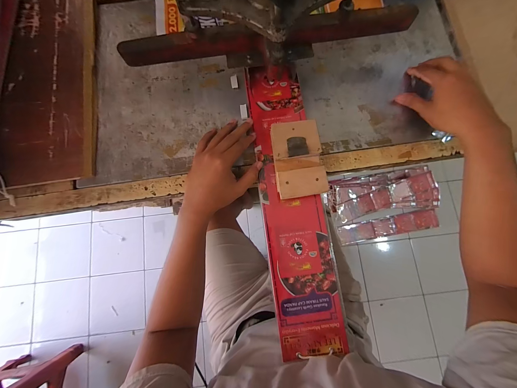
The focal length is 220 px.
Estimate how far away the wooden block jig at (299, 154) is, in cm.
37.5
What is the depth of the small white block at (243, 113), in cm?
40.9
